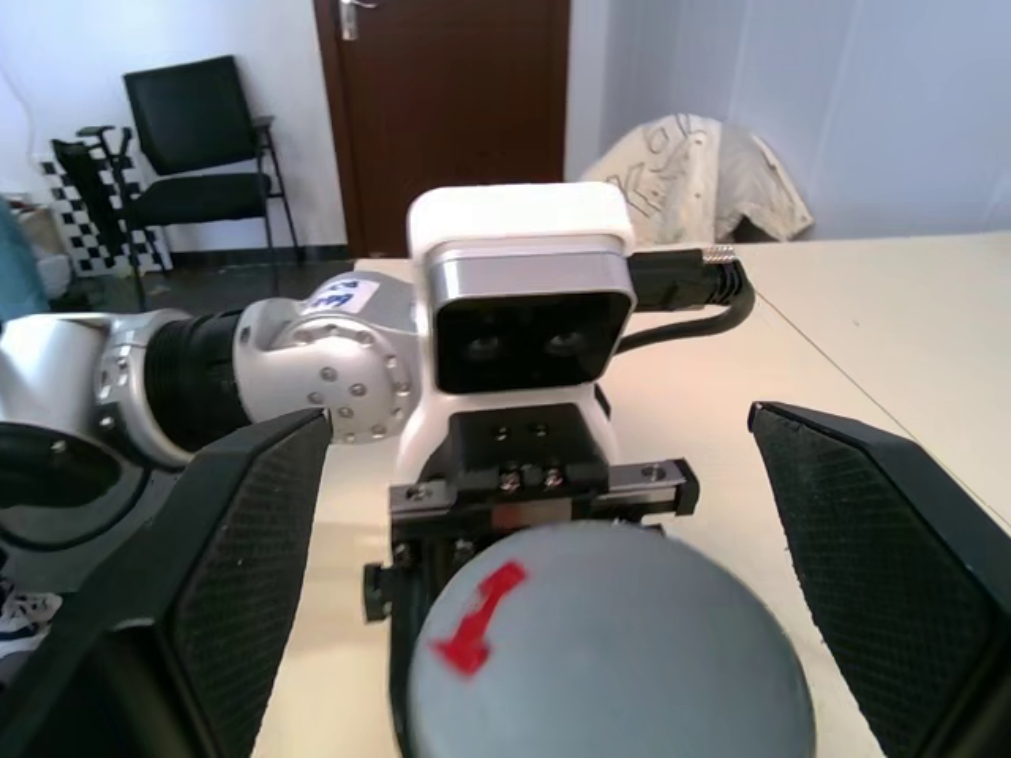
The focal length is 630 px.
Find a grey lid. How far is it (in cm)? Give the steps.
Pixel: (629, 648)
Opposite edges: (419, 640), (787, 640)
Apparent size = 787 - 419 = 368 px
Actual size ~ 5.2 cm
Depth = focal length * actual size / apparent size = 630 * 5.2 / 368 = 8.9 cm
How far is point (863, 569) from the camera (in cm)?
7.3
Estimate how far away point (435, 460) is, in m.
0.168
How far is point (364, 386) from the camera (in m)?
0.230
